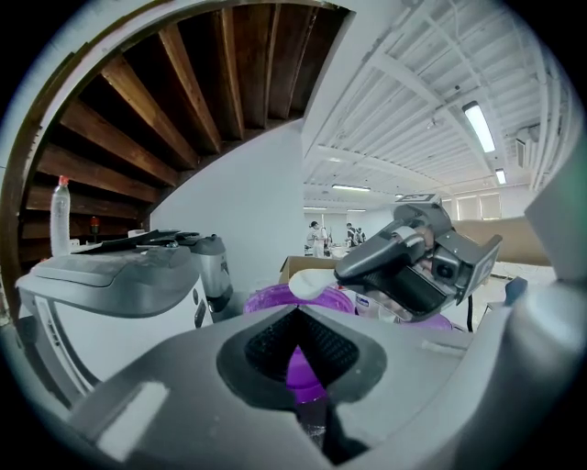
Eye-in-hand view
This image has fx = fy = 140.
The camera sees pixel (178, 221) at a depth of 111.8 cm.
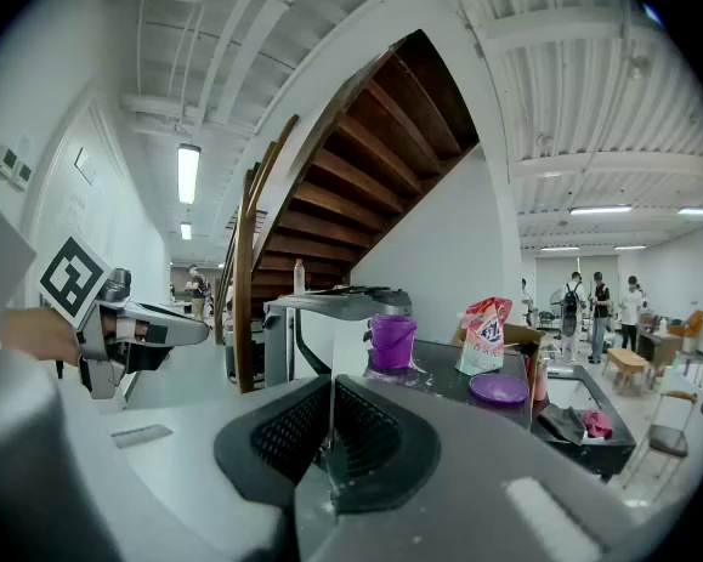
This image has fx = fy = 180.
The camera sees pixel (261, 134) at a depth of 114.0 cm.
